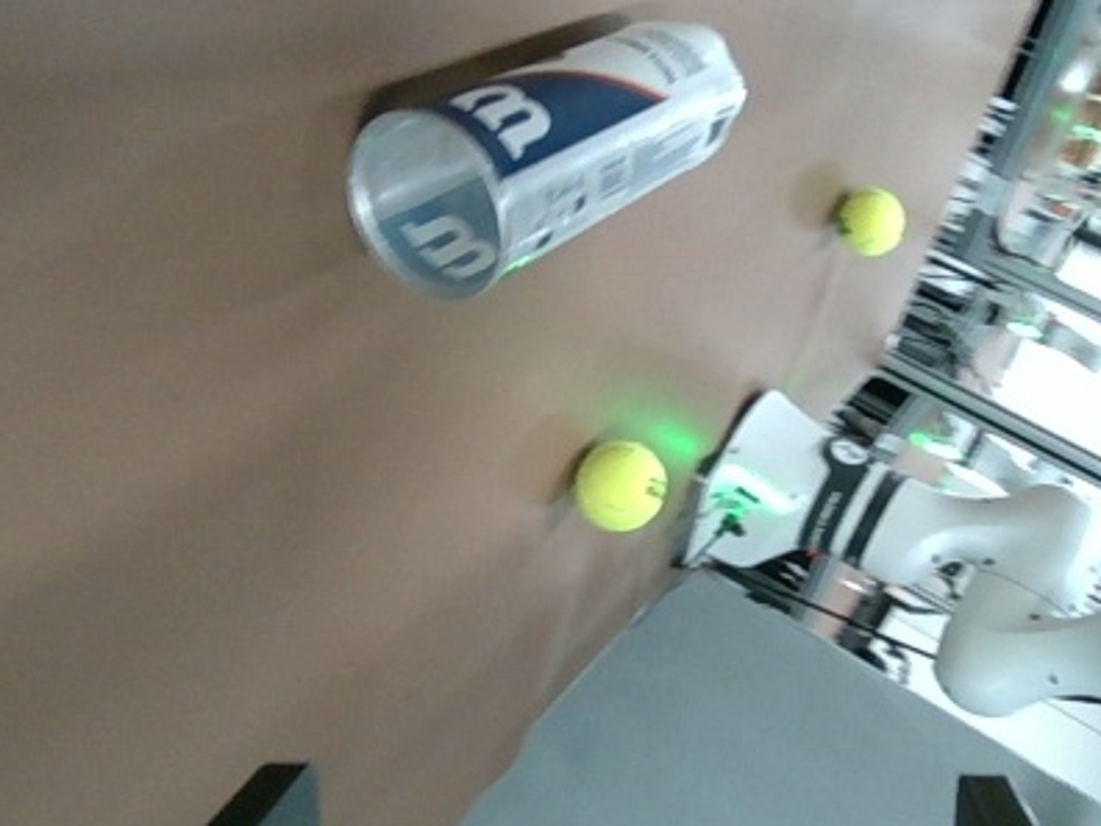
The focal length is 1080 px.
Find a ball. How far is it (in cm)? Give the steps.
Position in the image: (621, 482)
Opposite edges: (574, 488), (665, 488)
Apparent size = 665 - 574 = 91 px
True size: about 6.7 cm
Distance = focal length * true size / apparent size = 1080 * 6.7 / 91 = 79.5 cm
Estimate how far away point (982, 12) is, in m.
1.25
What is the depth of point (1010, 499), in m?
1.11
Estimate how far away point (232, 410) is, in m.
0.42
